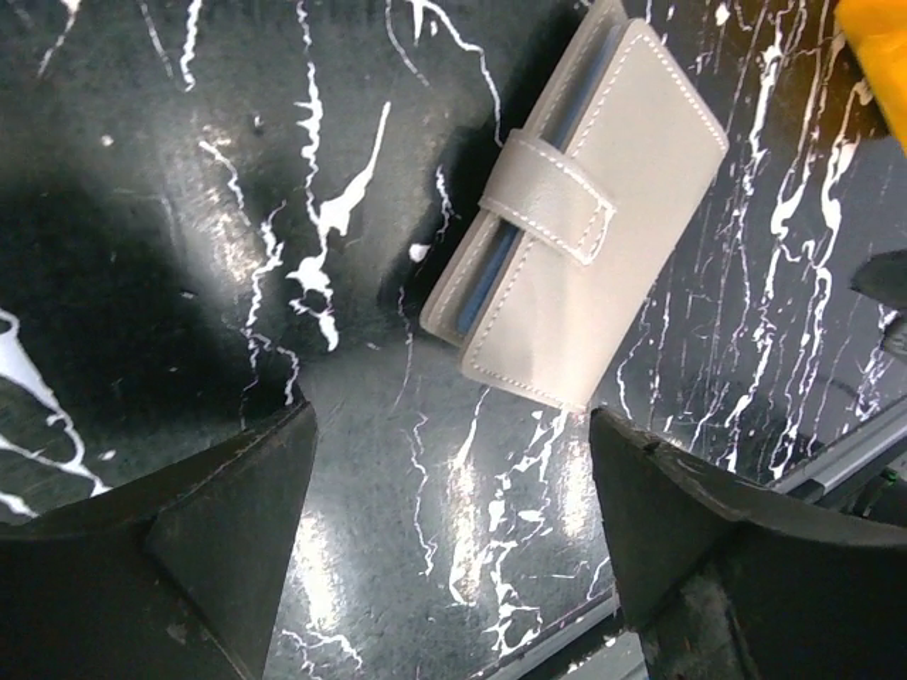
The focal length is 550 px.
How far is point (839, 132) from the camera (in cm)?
25.1
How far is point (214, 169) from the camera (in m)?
0.12
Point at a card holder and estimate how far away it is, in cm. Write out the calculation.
Pixel: (597, 187)
Opposite edges: (486, 383), (668, 53)
Span in pixels = sqrt((668 - 486)^2 + (383 - 53)^2) = 377 px
Real span: about 10.4 cm
Depth = focal length * real span / span in pixels = 550 * 10.4 / 377 = 15.2 cm
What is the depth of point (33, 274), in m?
0.11
